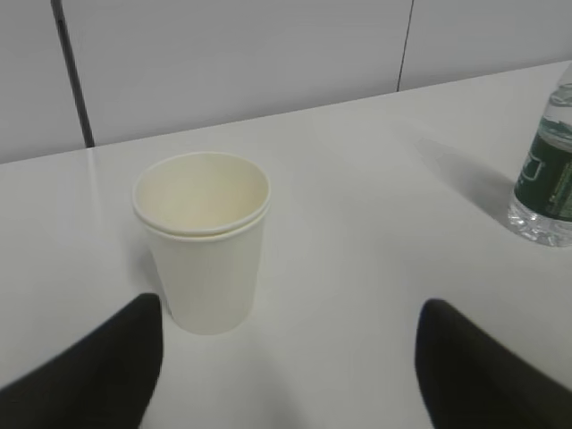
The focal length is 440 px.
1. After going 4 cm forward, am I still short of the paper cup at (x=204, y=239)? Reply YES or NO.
YES
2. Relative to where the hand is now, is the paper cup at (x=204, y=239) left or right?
left
